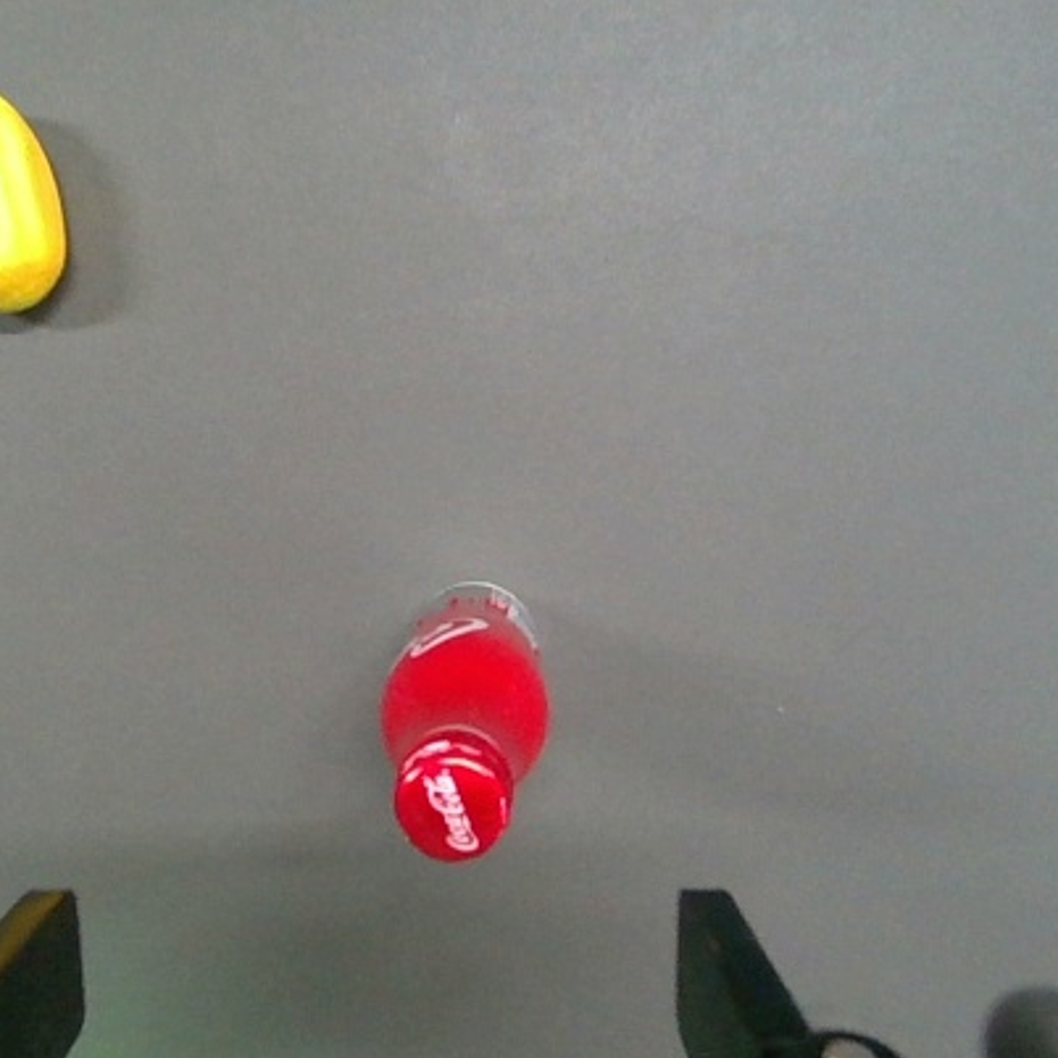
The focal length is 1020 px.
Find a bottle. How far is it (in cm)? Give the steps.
Location: (461, 693)
Opposite edges: (382, 721), (546, 721)
Span in the image = 546 - 382 = 164 px
Real span ≈ 4.8 cm
Depth = focal length * real span / span in the image = 1020 * 4.8 / 164 = 29.9 cm
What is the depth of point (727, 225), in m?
0.389
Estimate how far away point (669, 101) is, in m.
0.385
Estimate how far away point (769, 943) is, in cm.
42.1
